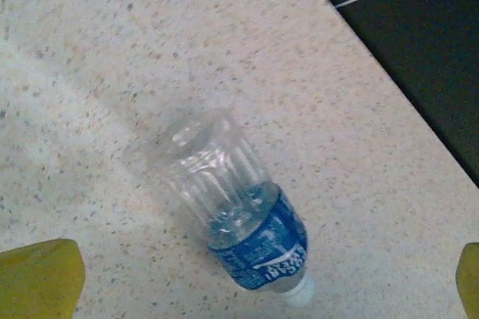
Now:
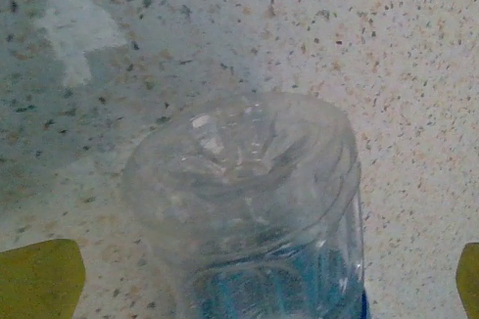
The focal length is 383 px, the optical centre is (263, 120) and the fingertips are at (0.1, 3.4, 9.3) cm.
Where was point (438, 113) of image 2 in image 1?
[322, 93]
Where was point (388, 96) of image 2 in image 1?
[280, 95]
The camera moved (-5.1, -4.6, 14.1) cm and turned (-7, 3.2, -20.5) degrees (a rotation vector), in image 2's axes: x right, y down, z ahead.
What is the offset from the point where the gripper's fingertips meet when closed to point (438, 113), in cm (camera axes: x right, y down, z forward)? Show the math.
In image 1: (322, 93)
Lens distortion: small
Without the rotation = (322, 93) rotated by (7, -3.2, 20.5) degrees = (315, 66)
Parallax in x = 315 − 438 = -123 px
Pixels from centre = 315 − 263 = 52 px
Depth = (focal length × move right − pixels from centre × move ahead) ÷ parallax = (383 × (-5.1) − 52 × 14.1) ÷ (-123) = (-1953.3 − 733.2) ÷ (-123) = -2686.5 ÷ (-123) = 21.8 cm
Right of the camera = (x − centre x) × depth ÷ focal length = (438 − 263) × 21.8 ÷ 383 = 10.0 cm
Down from the camera = (y − centre y) × depth ÷ focal length = (113 − 120) × 21.8 ÷ 383 = -0.4 cm
Offset = (right, down, depth) − fingertips = (10.0, -0.4, 21.8) − (0.1, 3.4, 9.3) = (9.9, -3.8, 12.5) cm
Would the fingertips close on that exact spot? no
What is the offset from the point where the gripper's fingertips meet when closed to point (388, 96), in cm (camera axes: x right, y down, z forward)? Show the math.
In image 1: (280, 95)
Lens distortion: small
Without the rotation = (280, 95) rotated by (7, -3.2, 20.5) degrees = (275, 52)
Parallax in x = 275 − 388 = -113 px
Pixels from centre = 275 − 263 = 12 px
Depth = (focal length × move right − pixels from centre × move ahead) ÷ parallax = (383 × (-5.1) − 12 × 14.1) ÷ (-113) = (-1953.3 − 169.2) ÷ (-113) = -2122.5 ÷ (-113) = 18.8 cm
Right of the camera = (x − centre x) × depth ÷ focal length = (388 − 263) × 18.8 ÷ 383 = 6.1 cm
Down from the camera = (y − centre y) × depth ÷ focal length = (96 − 120) × 18.8 ÷ 383 = -1.2 cm
Offset = (right, down, depth) − fingertips = (6.1, -1.2, 18.8) − (0.1, 3.4, 9.3) = (6.0, -4.6, 9.5) cm
Would the fingertips close on that exact spot? no
